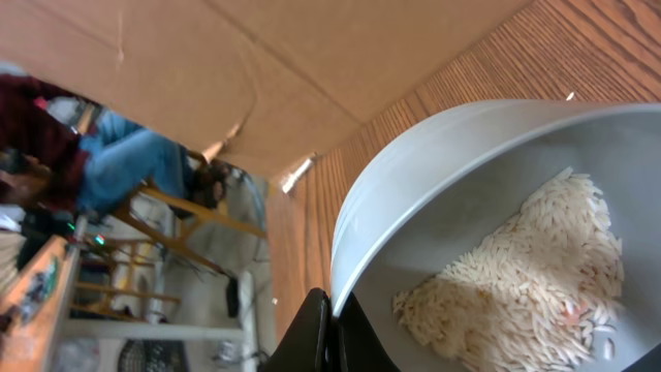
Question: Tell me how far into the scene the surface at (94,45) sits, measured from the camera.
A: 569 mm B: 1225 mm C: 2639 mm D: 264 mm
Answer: D: 264 mm

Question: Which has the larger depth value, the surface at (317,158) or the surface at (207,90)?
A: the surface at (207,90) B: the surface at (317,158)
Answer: B: the surface at (317,158)

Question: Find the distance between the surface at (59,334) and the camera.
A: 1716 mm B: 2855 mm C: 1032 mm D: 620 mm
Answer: C: 1032 mm

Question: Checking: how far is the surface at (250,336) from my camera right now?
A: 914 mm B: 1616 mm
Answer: B: 1616 mm

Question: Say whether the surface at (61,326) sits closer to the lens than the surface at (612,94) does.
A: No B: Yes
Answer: A: No

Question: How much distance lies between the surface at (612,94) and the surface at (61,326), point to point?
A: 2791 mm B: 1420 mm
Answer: B: 1420 mm

